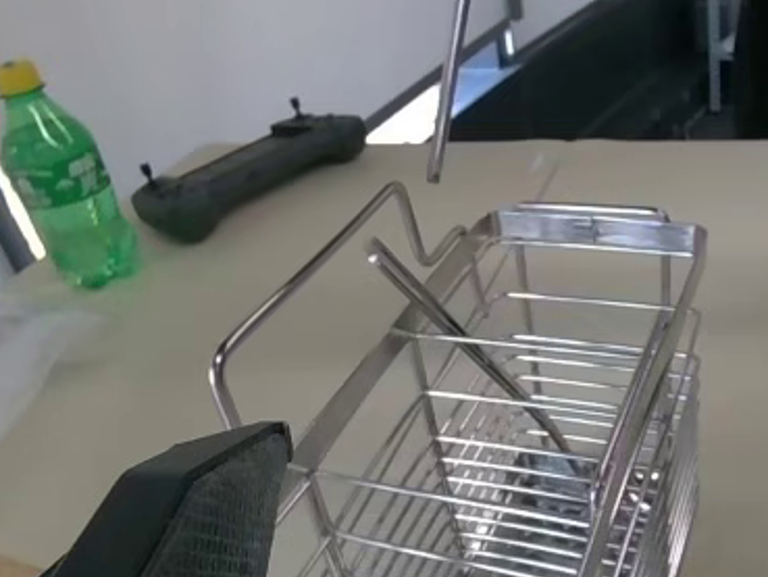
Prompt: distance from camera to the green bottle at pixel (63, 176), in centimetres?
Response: ~58.4 cm

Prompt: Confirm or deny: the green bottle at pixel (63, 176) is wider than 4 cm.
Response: Yes

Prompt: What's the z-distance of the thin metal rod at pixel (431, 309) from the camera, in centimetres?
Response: ~25.6 cm

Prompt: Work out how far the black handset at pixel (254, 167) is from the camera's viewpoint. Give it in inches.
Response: ~28.3 in

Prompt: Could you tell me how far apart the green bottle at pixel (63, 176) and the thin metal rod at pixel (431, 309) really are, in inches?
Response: ~17.9 in

